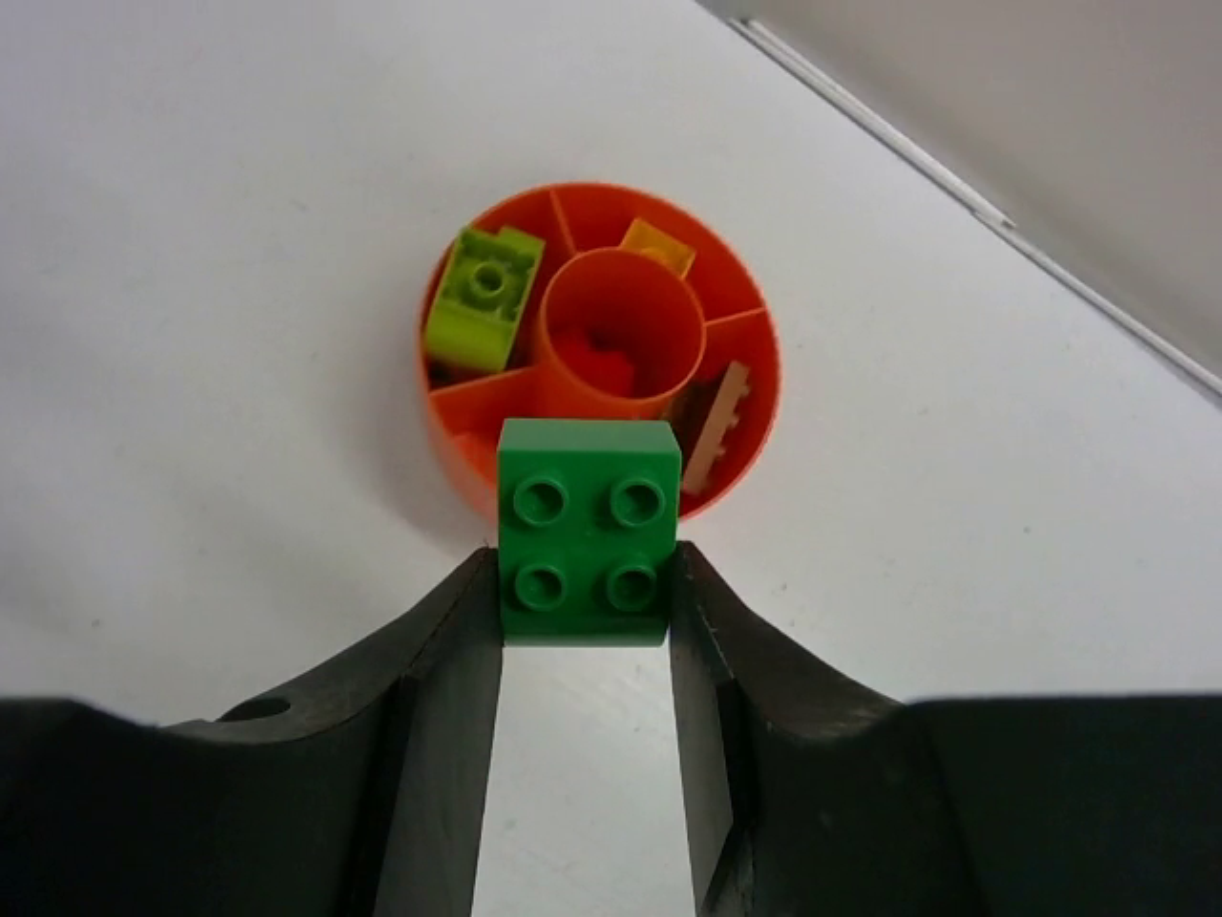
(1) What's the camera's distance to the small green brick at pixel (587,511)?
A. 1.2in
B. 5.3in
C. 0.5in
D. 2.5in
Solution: B.
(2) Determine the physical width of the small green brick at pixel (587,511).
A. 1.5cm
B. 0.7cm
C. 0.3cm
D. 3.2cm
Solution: D.
